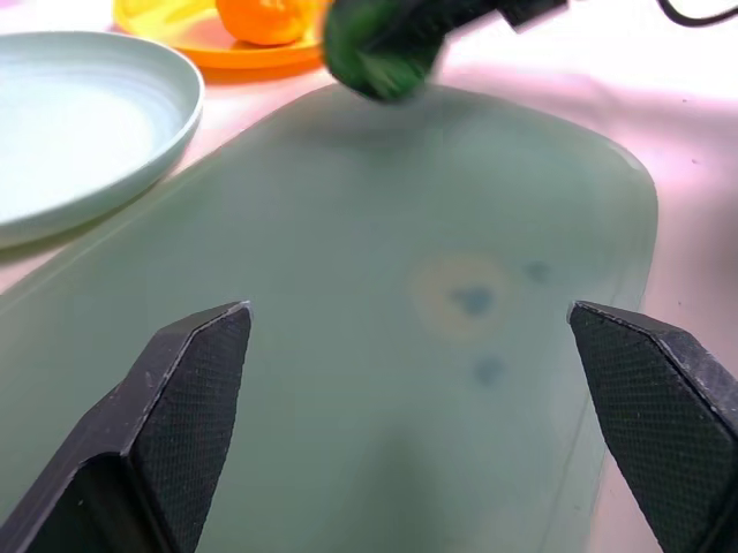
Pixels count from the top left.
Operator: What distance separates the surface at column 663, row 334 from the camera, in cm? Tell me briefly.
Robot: Around 7.4 cm.
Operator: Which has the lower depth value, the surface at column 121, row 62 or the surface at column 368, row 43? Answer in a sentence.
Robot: I'd say the surface at column 368, row 43.
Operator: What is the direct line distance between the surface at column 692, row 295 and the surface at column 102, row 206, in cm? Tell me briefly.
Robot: Somewhere around 25.0 cm.
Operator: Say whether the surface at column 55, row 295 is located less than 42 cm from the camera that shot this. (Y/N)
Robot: Y
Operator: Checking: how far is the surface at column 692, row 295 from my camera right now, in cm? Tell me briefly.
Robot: 18.1 cm.
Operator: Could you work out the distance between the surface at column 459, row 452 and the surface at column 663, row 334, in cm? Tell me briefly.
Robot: About 7.8 cm, straight-line.
